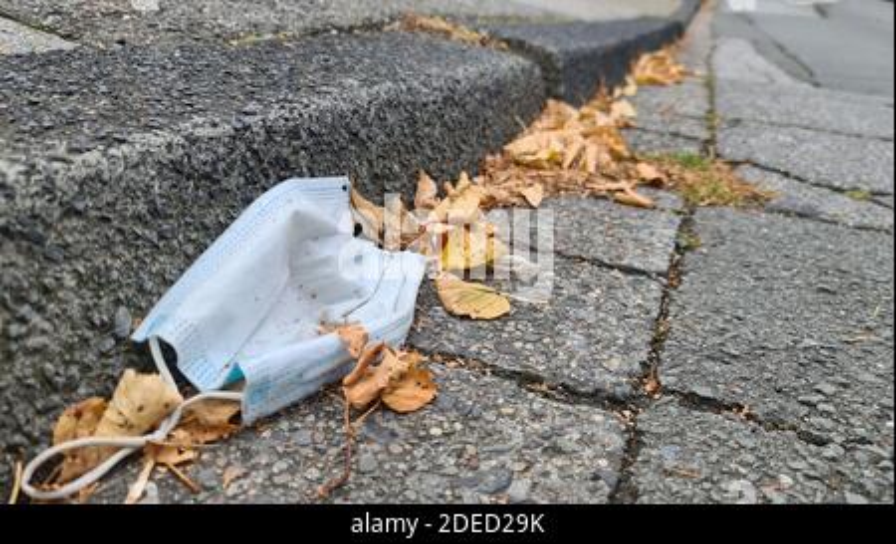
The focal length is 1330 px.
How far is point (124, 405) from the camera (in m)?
0.73
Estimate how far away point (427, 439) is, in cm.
76.2
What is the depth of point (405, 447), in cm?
75.4
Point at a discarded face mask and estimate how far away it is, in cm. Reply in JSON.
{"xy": [269, 309], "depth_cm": 82.1}
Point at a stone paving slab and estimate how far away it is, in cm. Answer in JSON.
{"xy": [415, 453], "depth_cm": 75.0}
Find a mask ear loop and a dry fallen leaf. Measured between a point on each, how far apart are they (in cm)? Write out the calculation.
Mask ear loop: pixel (116, 441), depth ≈ 71.6 cm
Dry fallen leaf: pixel (116, 419), depth ≈ 72.6 cm
Gap across the image ≈ 1.1 cm
Depth gap = 72.6 - 71.6 = 1.0 cm
Total distance = √(gap across the image² + depth gap²) = √(1.1² + 1.0²) = 1.5 cm
